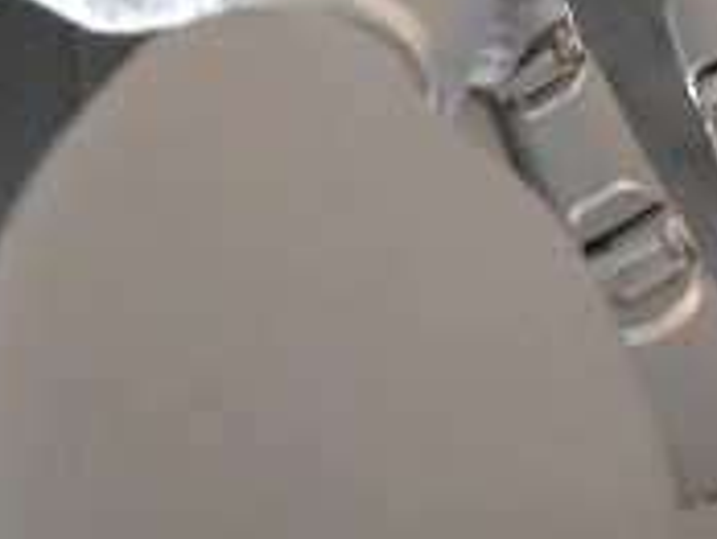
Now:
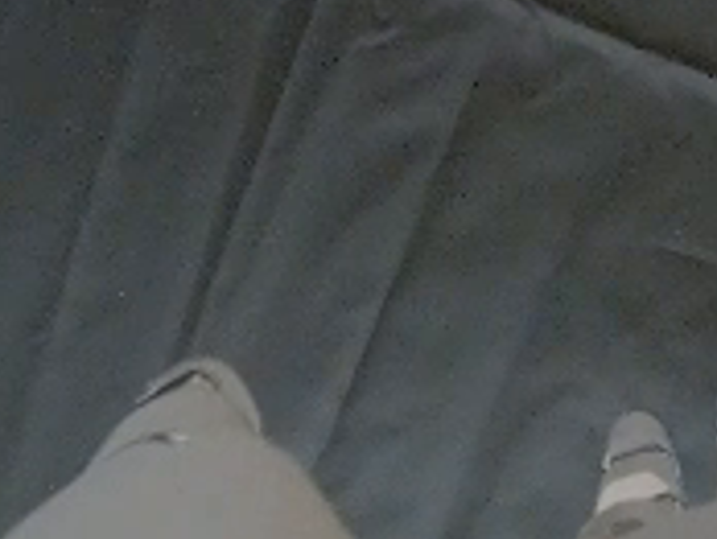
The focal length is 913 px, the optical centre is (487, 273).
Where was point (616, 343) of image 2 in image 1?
out of view
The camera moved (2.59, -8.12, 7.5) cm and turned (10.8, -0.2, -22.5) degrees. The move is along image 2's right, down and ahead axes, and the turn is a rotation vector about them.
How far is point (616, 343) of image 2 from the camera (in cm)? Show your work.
In image 1: out of view, so can't triangulate
Depth ≈ 53.5 cm
